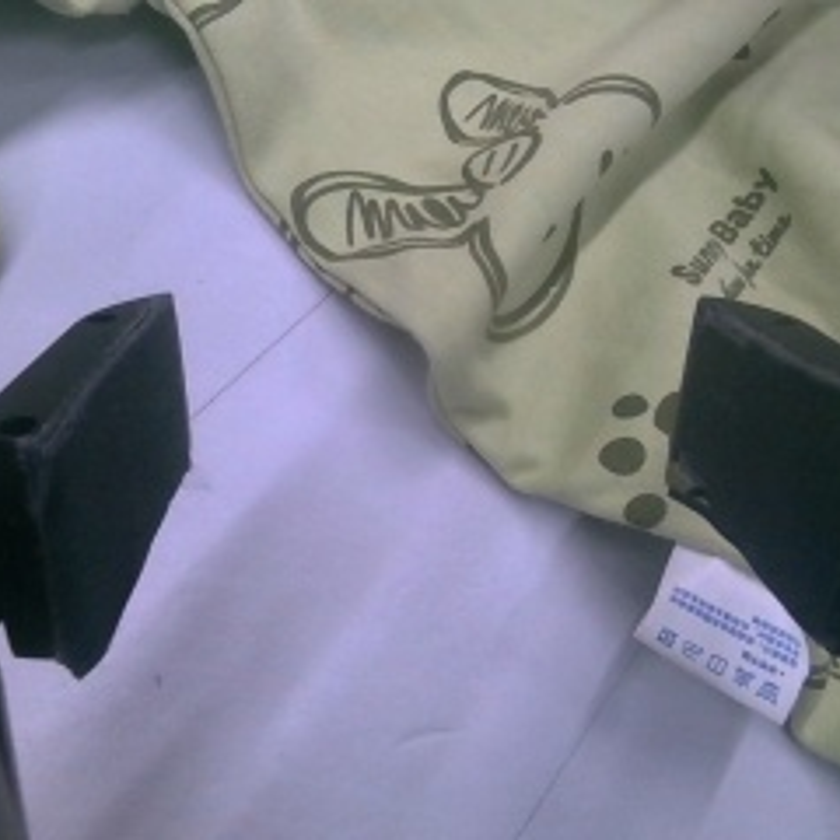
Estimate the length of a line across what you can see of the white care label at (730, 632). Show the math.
True span ≈ 3.0 cm
Endpoints: (660, 588), (803, 677)
Span in pixels = sqrt((803 - 660)^2 + (677 - 588)^2) = 168 px
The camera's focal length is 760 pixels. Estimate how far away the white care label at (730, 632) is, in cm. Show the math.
Distance = focal length * true span / span in pixels = 760 * 3.0 / 168 = 13.6 cm
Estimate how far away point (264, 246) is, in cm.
16.7
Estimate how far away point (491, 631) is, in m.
0.14
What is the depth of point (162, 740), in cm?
12.5
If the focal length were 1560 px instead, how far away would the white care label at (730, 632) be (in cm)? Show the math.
Distance = focal length * true span / span in pixels = 1560 * 3.0 / 168 = 27.9 cm
